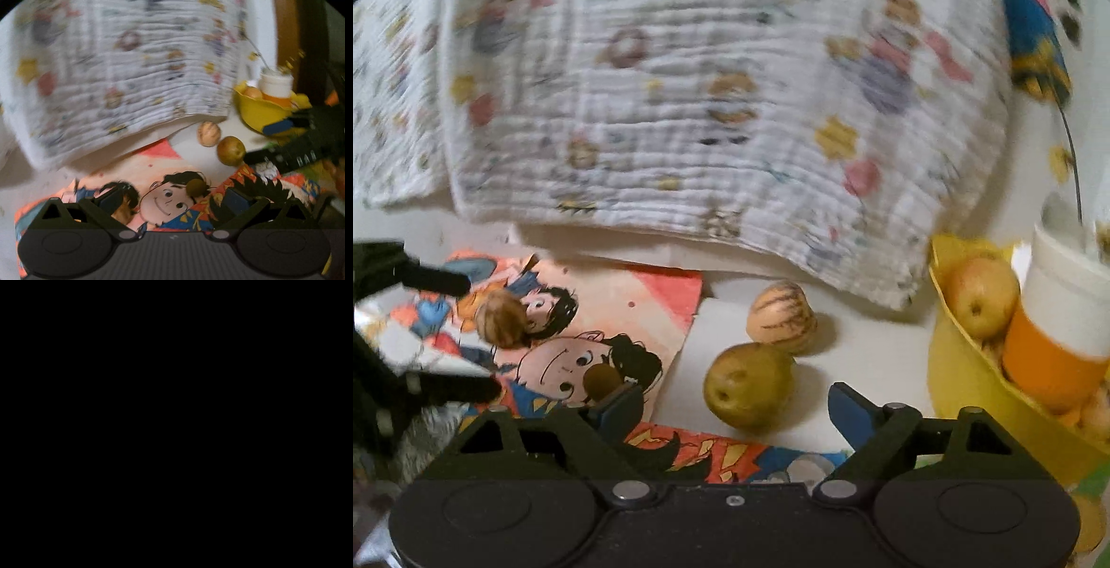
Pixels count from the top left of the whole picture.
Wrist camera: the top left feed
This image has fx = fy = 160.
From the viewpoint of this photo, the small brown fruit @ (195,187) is 231 millimetres away.
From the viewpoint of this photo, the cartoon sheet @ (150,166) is 300 millimetres away.
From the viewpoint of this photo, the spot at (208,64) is 277 millimetres away.
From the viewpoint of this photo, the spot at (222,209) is 210 millimetres away.
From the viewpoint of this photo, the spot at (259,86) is 347 millimetres away.
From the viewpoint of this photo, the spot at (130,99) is 229 millimetres away.
